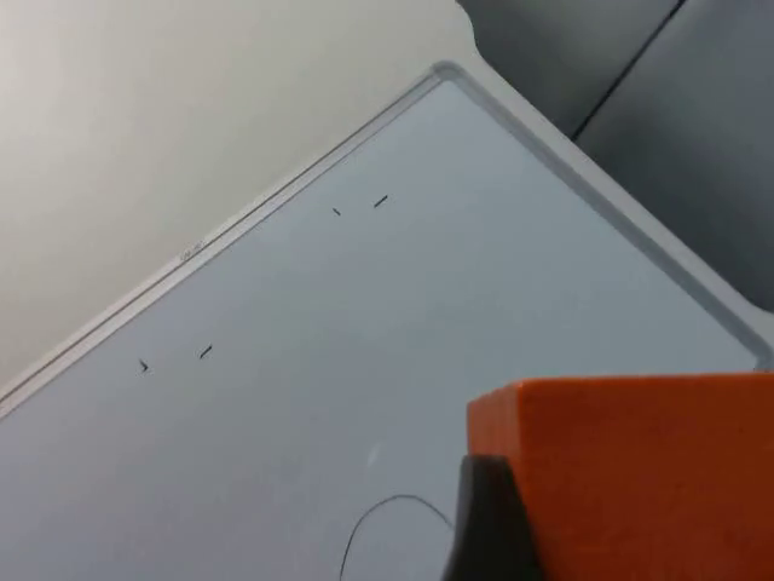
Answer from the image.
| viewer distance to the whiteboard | 0.544 metres. |
